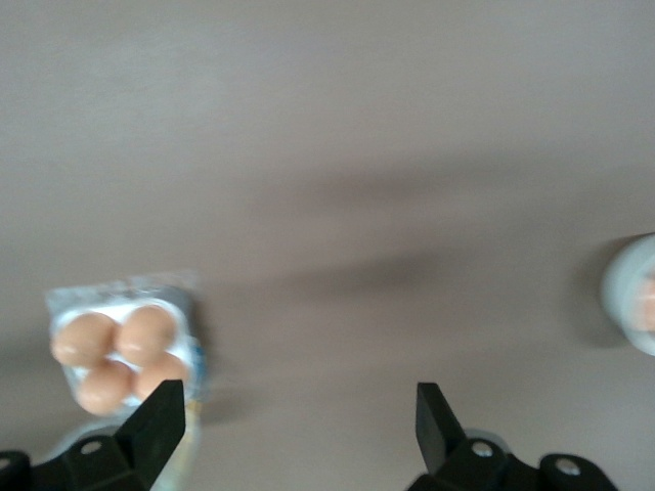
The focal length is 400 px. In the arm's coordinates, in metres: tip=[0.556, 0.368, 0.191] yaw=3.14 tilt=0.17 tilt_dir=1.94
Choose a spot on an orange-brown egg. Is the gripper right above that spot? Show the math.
Orange-brown egg: pixel (105, 386)
Where the gripper would land: (301, 255)
Error right in the picture ≈ -0.161 m
Error up in the picture ≈ -0.089 m
Picture right, in the arm's axes = (cos(yaw), sin(yaw)) = (cos(3.14), sin(3.14)) = (-1.000, 0.002)
Picture up, in the arm's axes = (-sin(yaw), cos(yaw)) = (-0.002, -1.000)
Move = error right · picture right + error up · picture up = -0.161 · (-1.000, 0.002) + (-0.089) · (-0.002, -1.000) = (0.161, 0.089) m
Goal = tip + move = (0.556, 0.368) + (0.161, 0.089) = (0.717, 0.457) m
Distance to move = √(0.161² + 0.089²) = 0.184 m
Lined up (within 0.02 m)? 0.184 ≥ 0.02, so no
